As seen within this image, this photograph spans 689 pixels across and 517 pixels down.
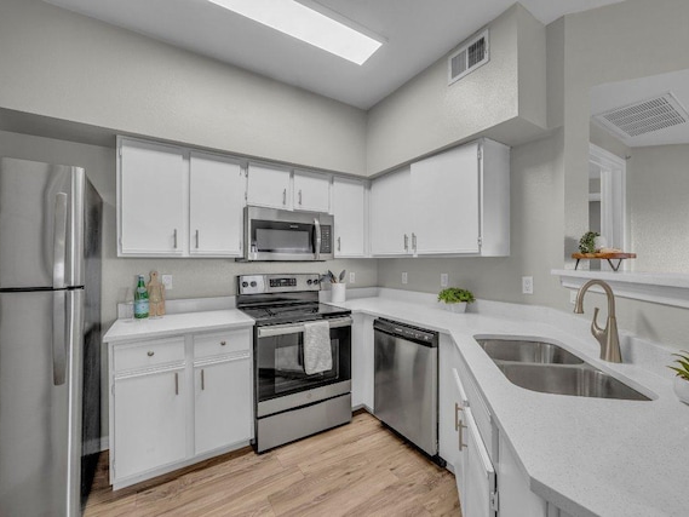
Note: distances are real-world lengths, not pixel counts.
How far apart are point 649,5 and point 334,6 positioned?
1711 mm

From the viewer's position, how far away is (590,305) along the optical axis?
1.66 meters

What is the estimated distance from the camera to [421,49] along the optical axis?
2174 millimetres

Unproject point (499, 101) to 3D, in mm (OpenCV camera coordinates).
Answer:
(953, -966, 1841)

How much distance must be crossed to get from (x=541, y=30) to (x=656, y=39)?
0.59 metres

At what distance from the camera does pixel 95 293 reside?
6.50 feet

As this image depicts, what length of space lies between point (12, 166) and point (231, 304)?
1.60m

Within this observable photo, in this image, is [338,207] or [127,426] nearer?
[127,426]

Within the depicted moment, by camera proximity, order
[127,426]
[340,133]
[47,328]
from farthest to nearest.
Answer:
[340,133], [127,426], [47,328]

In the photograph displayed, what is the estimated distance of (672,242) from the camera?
2037 millimetres

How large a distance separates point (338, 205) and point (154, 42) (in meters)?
1.80

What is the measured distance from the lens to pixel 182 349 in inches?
77.0

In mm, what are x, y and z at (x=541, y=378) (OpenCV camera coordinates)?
(903, 546, 1368)

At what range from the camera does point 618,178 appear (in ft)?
7.12

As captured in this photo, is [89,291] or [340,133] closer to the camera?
[89,291]

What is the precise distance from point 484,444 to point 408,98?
2514mm

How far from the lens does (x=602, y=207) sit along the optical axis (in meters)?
2.22

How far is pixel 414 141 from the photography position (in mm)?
2490

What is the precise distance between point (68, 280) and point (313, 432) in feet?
6.06

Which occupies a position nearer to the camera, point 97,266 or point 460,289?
point 97,266

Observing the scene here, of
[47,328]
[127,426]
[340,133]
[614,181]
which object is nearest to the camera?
[47,328]

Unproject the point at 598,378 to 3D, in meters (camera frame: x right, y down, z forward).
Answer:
(1.08, 0.51, 1.27)

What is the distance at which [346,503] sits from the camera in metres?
1.71
